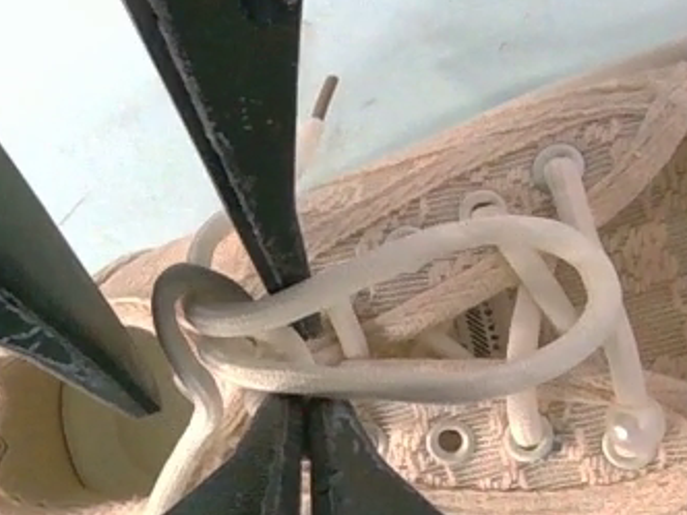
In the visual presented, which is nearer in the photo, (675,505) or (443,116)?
(675,505)

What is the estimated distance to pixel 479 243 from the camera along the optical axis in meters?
0.151

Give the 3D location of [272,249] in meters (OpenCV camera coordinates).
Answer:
(-0.011, -0.001, 0.134)

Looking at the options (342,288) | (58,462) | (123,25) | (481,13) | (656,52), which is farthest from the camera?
(123,25)

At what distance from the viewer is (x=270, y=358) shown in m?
0.143

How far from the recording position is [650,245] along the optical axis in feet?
0.572

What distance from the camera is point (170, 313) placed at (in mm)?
146

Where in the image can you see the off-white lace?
(458, 261)

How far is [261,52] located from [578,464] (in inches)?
3.99

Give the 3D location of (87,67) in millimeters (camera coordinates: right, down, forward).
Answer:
(-89, -66, 309)

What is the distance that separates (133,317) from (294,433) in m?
0.085

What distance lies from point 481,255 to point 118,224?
16.6 centimetres

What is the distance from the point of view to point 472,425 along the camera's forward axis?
0.559 ft

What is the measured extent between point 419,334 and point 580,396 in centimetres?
3.2

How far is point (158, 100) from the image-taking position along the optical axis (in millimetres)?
290

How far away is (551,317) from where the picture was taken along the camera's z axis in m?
0.162

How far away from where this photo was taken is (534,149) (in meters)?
0.168
